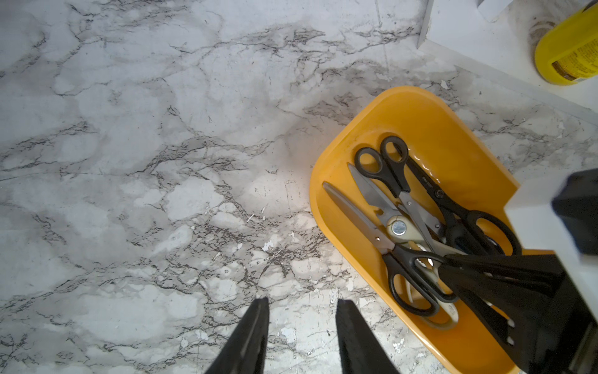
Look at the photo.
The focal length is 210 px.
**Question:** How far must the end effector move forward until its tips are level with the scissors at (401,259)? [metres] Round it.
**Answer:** Roughly 0.10m.

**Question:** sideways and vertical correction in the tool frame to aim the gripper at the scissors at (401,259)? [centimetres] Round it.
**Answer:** Right: 10cm, then down: 7cm.

